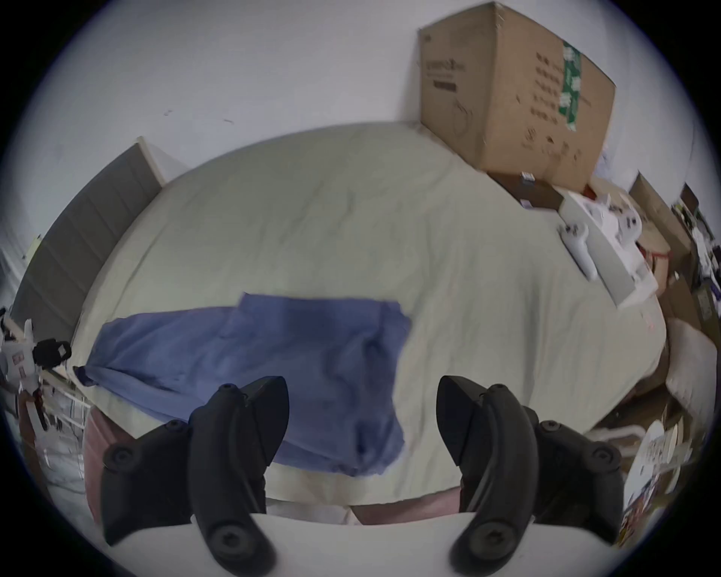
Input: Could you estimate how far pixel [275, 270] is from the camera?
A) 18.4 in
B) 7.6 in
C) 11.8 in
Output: C
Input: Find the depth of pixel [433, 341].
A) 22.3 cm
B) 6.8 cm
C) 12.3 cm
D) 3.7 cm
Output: A
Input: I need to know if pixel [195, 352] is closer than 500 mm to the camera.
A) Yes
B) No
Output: A
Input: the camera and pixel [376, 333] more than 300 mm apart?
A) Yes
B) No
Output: B
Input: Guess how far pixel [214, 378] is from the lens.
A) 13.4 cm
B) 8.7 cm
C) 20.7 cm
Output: C
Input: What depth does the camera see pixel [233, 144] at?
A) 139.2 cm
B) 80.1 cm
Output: B
